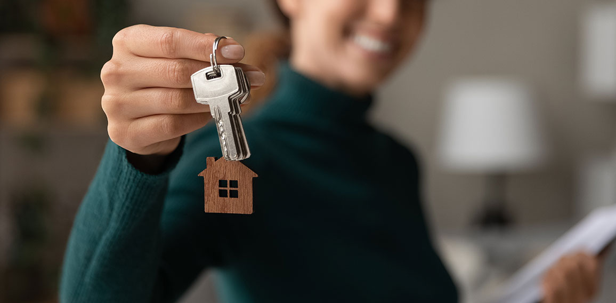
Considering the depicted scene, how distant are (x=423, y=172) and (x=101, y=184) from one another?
2.08 metres

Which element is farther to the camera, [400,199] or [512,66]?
[512,66]

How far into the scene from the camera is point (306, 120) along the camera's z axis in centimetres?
54

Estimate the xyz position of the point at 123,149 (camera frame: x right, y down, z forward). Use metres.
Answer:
(-0.09, 0.00, 0.26)

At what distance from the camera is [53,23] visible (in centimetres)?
159

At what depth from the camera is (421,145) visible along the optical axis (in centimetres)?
232

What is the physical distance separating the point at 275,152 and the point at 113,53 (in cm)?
21

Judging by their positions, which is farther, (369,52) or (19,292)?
(19,292)

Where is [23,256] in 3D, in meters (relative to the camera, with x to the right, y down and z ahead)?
(-0.78, 0.29, 1.51)

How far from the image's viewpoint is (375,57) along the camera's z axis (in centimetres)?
51

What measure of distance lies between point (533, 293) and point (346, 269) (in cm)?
21

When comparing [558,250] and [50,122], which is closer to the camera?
[558,250]

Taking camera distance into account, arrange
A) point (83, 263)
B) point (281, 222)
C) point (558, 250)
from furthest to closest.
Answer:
point (558, 250) → point (281, 222) → point (83, 263)

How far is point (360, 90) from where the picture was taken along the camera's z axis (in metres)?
0.55

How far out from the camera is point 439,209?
7.70 feet

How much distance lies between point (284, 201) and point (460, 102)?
5.69ft

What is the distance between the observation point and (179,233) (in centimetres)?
34

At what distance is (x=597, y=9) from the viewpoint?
6.85ft

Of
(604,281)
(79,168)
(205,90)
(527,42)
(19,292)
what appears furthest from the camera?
(527,42)

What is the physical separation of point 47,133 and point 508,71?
176 cm

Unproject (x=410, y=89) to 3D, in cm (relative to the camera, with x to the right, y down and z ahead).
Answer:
(42, -25, 225)

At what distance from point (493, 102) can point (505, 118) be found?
73 mm

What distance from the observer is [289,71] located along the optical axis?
0.54m
